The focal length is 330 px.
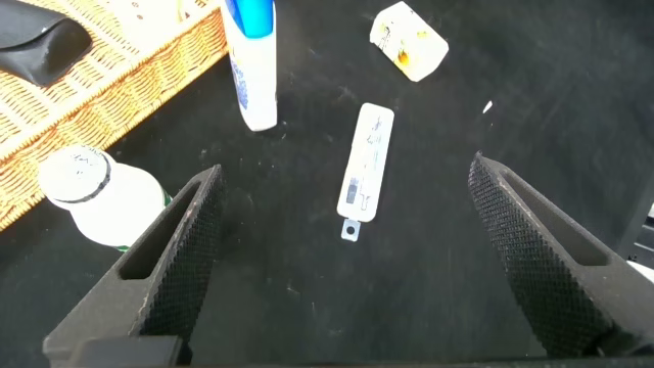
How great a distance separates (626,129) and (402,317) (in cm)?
36.9

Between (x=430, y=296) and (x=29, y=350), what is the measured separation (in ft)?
1.049

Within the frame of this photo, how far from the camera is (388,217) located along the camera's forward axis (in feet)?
1.032

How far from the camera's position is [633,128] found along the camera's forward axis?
39.7cm

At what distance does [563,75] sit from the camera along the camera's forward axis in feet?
1.365

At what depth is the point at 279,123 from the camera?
13.45 inches

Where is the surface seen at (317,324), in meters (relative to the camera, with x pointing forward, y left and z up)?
(0.271, 0.003, -0.117)

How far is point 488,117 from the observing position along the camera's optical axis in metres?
0.377

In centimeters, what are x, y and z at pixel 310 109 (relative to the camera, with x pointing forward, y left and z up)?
(35.1, 1.1, 7.8)

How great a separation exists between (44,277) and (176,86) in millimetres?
205

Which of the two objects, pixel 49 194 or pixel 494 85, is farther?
pixel 494 85

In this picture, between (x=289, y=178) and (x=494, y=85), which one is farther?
(x=494, y=85)

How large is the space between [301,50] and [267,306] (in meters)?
0.277

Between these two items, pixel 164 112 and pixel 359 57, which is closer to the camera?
pixel 164 112

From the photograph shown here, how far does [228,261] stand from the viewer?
28.5 cm

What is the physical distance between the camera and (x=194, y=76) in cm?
34.8

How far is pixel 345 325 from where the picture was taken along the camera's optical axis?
0.895 ft

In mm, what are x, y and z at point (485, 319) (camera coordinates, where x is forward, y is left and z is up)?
(289, -146, -120)

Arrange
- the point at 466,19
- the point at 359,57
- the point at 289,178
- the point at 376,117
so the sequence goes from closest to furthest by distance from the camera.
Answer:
the point at 289,178 → the point at 376,117 → the point at 359,57 → the point at 466,19

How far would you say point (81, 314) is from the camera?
6.5 cm

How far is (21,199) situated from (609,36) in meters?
0.710

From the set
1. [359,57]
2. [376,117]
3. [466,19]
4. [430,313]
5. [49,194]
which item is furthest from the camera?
[466,19]
